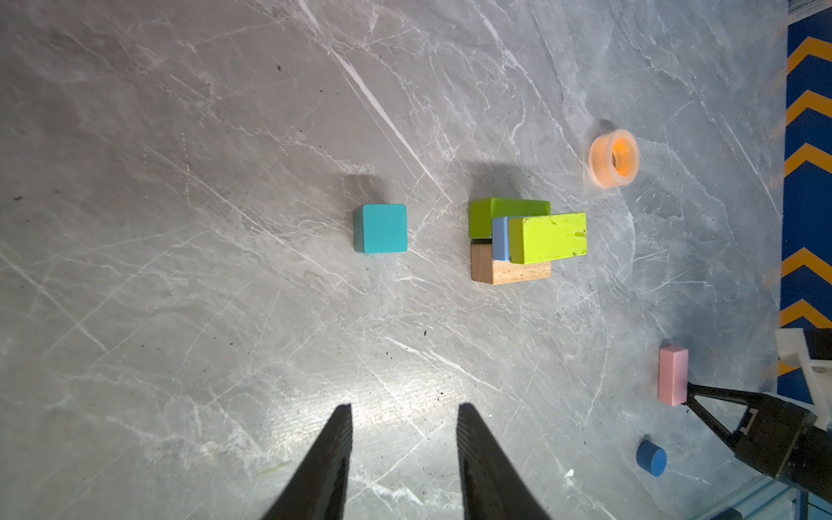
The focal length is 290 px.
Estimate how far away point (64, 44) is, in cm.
15.4
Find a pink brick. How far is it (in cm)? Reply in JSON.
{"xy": [673, 380], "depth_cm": 34.2}
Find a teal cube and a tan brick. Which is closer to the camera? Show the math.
Teal cube: pixel (380, 228), depth ≈ 18.8 cm
Tan brick: pixel (510, 272), depth ≈ 22.9 cm
Compare the depths: 18.8 < 22.9
Closer: teal cube
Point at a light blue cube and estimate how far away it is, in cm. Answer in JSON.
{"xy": [499, 238], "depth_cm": 21.1}
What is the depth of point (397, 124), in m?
0.22
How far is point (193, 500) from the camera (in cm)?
18.1
